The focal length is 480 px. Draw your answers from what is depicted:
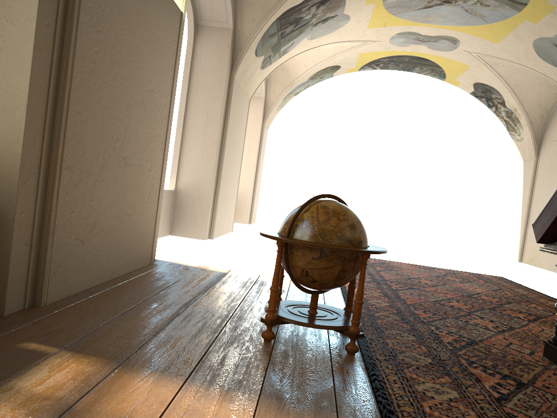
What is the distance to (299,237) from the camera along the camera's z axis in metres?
4.47

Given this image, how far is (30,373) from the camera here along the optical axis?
123 inches

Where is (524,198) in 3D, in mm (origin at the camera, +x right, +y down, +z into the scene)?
(10150, -813, 19889)

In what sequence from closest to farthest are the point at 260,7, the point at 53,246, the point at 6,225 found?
1. the point at 6,225
2. the point at 53,246
3. the point at 260,7

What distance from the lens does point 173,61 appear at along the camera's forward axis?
7.47m

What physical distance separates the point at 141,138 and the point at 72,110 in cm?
191

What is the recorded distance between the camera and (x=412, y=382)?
3867 millimetres

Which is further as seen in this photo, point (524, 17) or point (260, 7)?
point (524, 17)

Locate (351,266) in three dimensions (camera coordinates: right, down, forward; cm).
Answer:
(68, 45, 450)

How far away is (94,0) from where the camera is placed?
4.80m

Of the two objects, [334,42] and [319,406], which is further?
[334,42]

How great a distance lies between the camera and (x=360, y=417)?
3147 millimetres

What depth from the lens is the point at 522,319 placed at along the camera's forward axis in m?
7.17

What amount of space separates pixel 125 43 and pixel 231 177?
841cm

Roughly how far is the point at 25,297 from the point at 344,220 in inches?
120

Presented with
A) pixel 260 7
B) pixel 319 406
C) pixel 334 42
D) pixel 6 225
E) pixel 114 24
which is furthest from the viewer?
pixel 334 42

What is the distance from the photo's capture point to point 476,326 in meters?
6.25

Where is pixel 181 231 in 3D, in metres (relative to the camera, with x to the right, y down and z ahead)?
(-2.42, 0.32, 12.07)

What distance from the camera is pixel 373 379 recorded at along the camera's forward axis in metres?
3.79

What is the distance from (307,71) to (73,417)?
17755 millimetres

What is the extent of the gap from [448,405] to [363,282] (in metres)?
1.28

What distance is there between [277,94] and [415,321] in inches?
594
